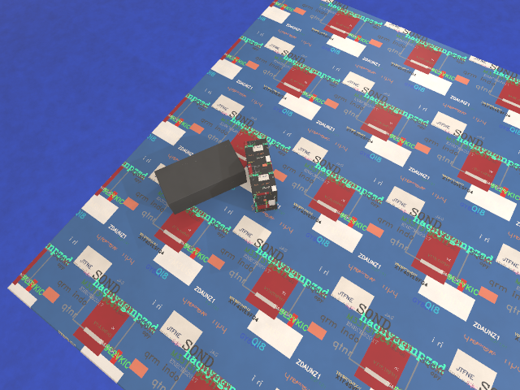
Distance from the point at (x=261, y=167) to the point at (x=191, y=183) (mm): 115
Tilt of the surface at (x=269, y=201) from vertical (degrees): 0
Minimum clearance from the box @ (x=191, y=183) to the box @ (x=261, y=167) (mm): 5
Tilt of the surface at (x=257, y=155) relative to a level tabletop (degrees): 0
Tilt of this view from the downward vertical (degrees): 25
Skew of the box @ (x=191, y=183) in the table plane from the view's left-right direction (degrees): 26
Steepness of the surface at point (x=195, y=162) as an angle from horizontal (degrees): 0
